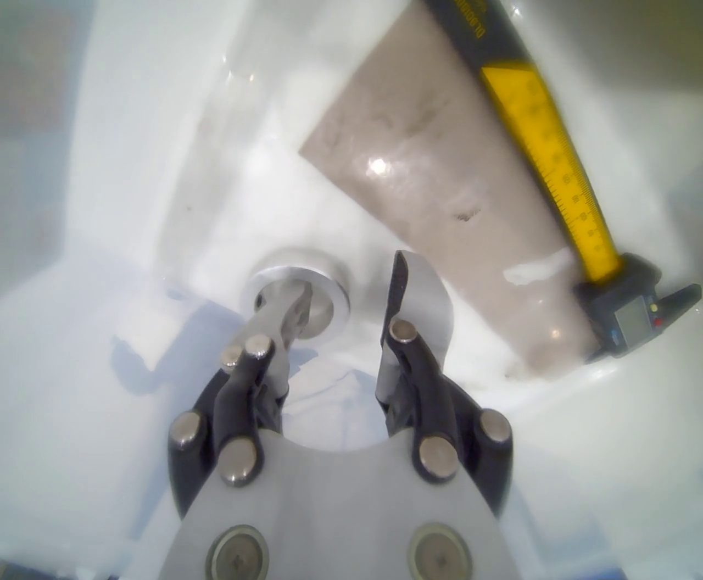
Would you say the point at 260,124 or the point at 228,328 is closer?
the point at 260,124

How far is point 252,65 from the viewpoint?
81 millimetres

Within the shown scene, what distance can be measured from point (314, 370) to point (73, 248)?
134 millimetres

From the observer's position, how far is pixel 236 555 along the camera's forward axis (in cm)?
4.5

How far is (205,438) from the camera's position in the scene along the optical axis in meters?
0.07

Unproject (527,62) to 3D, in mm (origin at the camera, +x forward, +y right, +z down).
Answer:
(74, 56, -66)

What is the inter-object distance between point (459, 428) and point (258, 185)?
0.10 m

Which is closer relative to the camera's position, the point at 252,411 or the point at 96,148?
the point at 252,411

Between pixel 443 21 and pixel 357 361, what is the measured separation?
0.506ft

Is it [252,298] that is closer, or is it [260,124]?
[260,124]

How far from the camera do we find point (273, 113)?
0.291 ft

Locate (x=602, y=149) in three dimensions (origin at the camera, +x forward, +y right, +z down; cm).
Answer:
(9.4, 10.0, -5.1)

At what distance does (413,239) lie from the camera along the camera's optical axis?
0.378 feet

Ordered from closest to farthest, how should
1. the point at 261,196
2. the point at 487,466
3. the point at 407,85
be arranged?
1. the point at 487,466
2. the point at 407,85
3. the point at 261,196

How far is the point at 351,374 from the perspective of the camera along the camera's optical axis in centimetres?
16.6

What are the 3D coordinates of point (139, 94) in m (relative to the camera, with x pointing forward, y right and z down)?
(0.084, -0.068, -0.063)

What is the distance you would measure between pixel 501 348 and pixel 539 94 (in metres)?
0.13

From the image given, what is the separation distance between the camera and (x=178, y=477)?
61 mm

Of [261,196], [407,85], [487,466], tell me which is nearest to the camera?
[487,466]

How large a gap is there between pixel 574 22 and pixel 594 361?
180mm

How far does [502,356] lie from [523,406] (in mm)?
72

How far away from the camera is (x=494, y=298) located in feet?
0.44

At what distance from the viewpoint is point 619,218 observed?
0.361ft
